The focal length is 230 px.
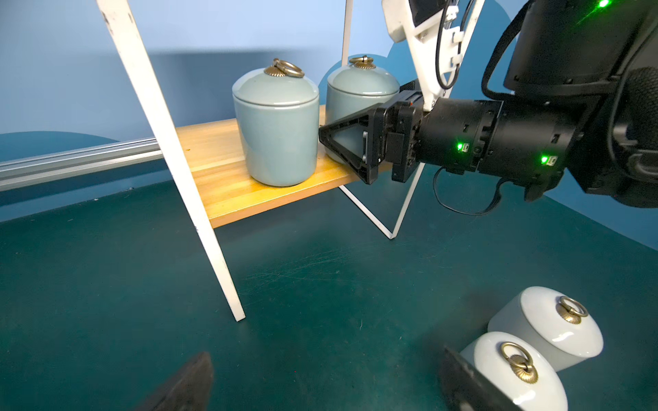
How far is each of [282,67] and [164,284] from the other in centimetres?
30.8

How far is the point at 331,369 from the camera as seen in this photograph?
266 mm

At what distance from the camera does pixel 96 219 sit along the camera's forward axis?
396mm

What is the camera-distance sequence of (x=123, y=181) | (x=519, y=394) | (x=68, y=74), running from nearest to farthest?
(x=519, y=394) < (x=68, y=74) < (x=123, y=181)

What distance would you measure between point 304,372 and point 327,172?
212 millimetres

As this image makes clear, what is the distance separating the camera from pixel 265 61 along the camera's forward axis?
0.49 metres

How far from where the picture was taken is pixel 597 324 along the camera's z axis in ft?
1.07

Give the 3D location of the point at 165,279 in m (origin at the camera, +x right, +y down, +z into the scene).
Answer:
(-0.227, 0.078, 0.328)

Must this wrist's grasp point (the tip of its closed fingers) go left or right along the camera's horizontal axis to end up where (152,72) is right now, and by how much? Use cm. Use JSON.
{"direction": "left", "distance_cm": 9.2}

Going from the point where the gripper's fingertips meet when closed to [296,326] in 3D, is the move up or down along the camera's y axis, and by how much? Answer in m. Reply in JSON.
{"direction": "down", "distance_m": 0.076}

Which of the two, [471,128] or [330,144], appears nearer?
[471,128]

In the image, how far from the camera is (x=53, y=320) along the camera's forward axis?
0.28 meters

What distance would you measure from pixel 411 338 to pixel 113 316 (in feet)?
1.24

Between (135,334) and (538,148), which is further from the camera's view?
(135,334)

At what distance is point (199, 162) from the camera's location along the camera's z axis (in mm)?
252

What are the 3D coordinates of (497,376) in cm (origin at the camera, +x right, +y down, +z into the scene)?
(14.5, 12.2, 19.3)

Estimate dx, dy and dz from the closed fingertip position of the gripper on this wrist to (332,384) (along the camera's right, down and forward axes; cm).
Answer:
(0.8, 12.0, 16.1)

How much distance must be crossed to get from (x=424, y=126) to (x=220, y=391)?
1.042 ft

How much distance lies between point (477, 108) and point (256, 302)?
1.026ft

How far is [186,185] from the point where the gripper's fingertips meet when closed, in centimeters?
14.2

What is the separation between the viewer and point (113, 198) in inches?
16.99

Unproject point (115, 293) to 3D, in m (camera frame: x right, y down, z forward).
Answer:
(-0.283, 0.090, 0.310)

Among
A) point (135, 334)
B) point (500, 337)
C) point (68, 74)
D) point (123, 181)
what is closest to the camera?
point (500, 337)

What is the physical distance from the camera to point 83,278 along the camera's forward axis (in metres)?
0.32

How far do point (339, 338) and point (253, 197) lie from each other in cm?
19.5

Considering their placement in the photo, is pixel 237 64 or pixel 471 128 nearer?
pixel 471 128

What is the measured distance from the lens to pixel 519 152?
16.7cm
